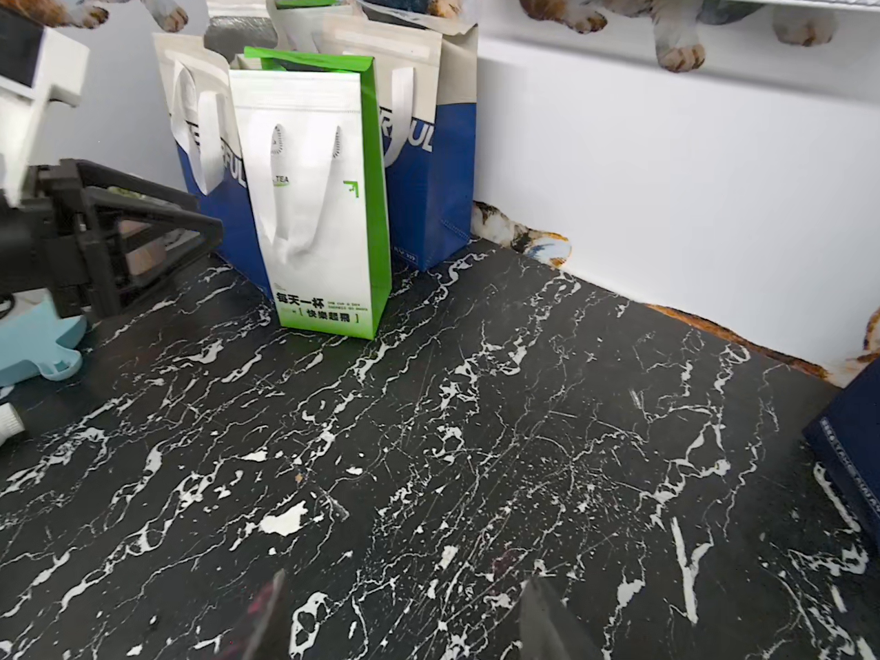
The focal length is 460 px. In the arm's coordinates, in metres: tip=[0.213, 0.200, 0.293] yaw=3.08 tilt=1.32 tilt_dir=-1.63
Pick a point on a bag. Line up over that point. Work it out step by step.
Bag: pixel (314, 204)
Spot straight below the gripper: below the picture
Error right in the picture ≈ -0.096 m
Error up in the picture ≈ 0.376 m
Picture right, in the arm's axes = (cos(yaw), sin(yaw)) = (cos(3.08), sin(3.08)) = (-0.998, 0.062)
Picture up, in the arm's axes = (-sin(yaw), cos(yaw)) = (-0.062, -0.998)
Move = error right × picture right + error up × picture up = -0.096 × (-0.998, 0.062) + 0.376 × (-0.062, -0.998) = (0.072, -0.381) m
Target = tip + move = (0.213, 0.200) + (0.072, -0.381) = (0.285, -0.181) m
Length of the move = √(0.072² + (-0.381)²) = 0.388 m
Lined up before moving (within 0.02 m)? 0.388 ≥ 0.02, so no
